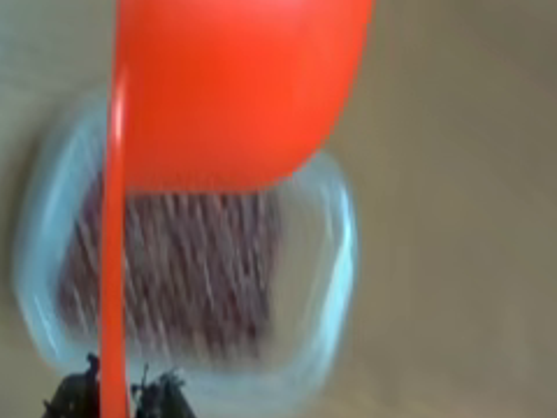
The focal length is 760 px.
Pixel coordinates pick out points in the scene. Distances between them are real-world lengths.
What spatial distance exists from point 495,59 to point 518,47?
26 mm

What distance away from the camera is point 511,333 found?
1.900 ft

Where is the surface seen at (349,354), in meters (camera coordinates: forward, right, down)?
(0.482, 0.040, 0.087)

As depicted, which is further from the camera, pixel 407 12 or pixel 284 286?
pixel 407 12

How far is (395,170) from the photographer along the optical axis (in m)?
0.49

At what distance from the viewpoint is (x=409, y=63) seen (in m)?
0.49

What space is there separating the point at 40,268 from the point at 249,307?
5.21 inches

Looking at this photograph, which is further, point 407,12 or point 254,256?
point 407,12

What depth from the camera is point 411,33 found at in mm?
484

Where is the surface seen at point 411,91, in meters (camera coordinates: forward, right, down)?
(0.490, 0.081, -0.074)

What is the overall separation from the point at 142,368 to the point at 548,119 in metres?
0.37

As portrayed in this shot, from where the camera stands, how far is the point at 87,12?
0.35 m

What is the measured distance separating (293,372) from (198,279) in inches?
2.41

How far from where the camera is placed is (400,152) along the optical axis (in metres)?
0.49

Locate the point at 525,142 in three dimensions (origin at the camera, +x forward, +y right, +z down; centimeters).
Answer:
(56.6, 17.0, -4.8)

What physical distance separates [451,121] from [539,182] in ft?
0.34

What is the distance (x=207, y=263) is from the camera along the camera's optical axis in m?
0.36

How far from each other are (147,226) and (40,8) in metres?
0.11

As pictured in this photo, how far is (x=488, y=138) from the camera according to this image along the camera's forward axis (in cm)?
54.1

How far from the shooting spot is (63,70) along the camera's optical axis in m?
0.34
